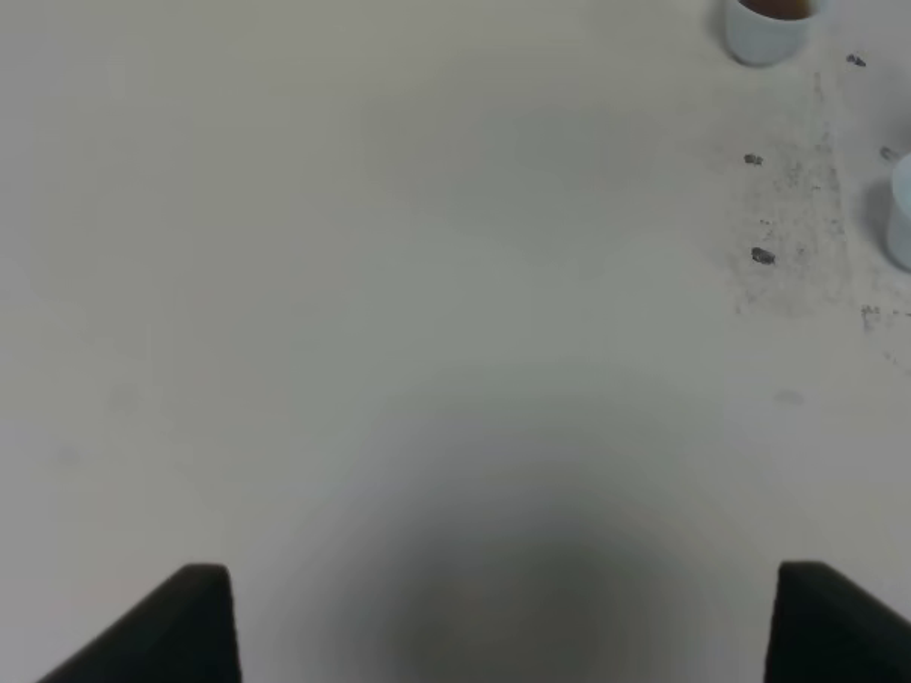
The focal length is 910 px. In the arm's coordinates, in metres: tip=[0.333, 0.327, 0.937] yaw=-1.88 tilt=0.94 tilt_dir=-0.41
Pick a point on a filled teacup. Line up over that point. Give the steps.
Filled teacup: at (765, 36)
Going straight down, the gripper lands: below the image
Offset right in the image ≈ 0.161 m
Offset up in the image ≈ 0.337 m
Image right, in the arm's axes = (cos(yaw), sin(yaw)) = (cos(-1.88), sin(-1.88)) = (-0.304, -0.953)
Image up, in the arm's axes = (-sin(yaw), cos(yaw)) = (0.953, -0.304)
Move = offset right × image right + offset up × image up = 0.161 × (-0.304, -0.953) + 0.337 × (0.953, -0.304) = (0.272, -0.256) m
Target = tip + move = (0.333, 0.327) + (0.272, -0.256) = (0.605, 0.071) m
Distance to move = √(0.272² + (-0.256)²) = 0.374 m
Lined up already (within 0.02 m)? 0.374 ≥ 0.02, so no
